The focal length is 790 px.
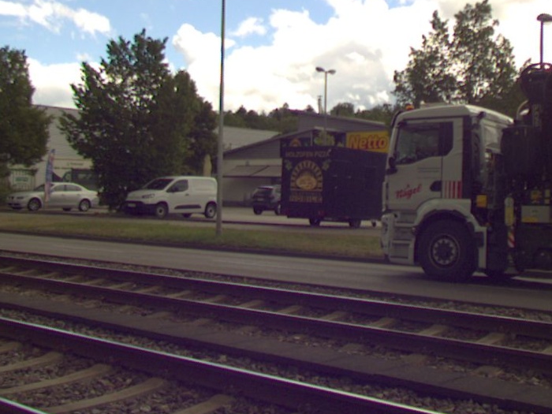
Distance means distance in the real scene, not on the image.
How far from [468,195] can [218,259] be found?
285 inches

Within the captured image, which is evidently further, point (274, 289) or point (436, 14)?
point (436, 14)

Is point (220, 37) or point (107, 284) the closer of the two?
point (107, 284)

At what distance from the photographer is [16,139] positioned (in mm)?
42730

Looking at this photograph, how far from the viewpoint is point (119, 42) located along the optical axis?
35.4 meters

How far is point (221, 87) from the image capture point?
74.1 feet

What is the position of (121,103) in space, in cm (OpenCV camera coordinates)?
(-644, -421, 3296)

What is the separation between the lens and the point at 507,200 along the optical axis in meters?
12.7

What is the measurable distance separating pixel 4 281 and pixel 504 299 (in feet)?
23.1

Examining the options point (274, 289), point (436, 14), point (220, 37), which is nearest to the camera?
point (274, 289)

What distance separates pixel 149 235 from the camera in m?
24.8

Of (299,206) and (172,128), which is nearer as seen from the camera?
(299,206)

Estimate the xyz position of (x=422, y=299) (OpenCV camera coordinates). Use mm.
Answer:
(2000, 1212, 10784)

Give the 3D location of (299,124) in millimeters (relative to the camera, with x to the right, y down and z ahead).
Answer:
(1902, -6579, 63698)

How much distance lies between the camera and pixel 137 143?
112ft

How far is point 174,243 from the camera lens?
22782mm

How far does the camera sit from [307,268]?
1612 centimetres

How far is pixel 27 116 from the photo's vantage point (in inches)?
1708

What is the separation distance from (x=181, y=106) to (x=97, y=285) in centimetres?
2403

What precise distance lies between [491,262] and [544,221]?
106 centimetres

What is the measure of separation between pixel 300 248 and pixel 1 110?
27.8m

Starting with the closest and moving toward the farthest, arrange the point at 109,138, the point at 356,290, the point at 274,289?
the point at 274,289 → the point at 356,290 → the point at 109,138

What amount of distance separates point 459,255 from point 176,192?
20662 millimetres
